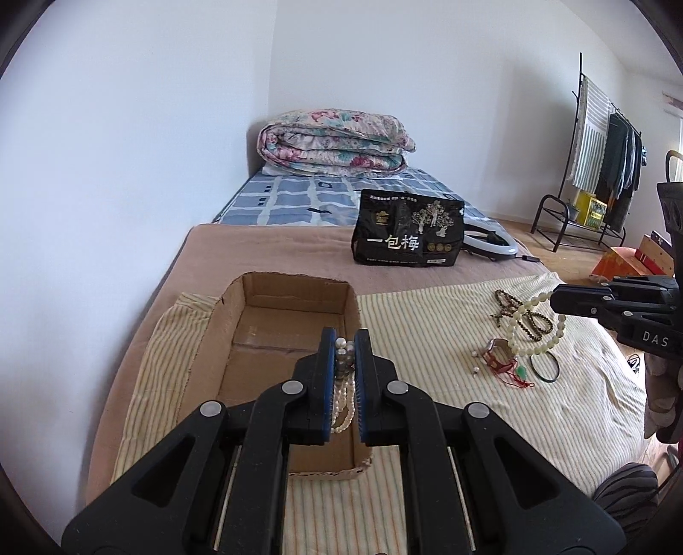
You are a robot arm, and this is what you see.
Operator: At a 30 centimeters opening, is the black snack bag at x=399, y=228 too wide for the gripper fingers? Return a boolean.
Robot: false
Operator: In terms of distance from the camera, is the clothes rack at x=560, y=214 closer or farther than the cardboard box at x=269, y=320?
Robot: farther
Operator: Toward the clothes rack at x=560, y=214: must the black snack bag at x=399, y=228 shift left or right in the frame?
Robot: right
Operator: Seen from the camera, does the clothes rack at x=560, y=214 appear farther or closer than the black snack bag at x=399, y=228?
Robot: farther
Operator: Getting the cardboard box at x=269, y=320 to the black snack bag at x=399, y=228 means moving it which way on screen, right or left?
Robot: right
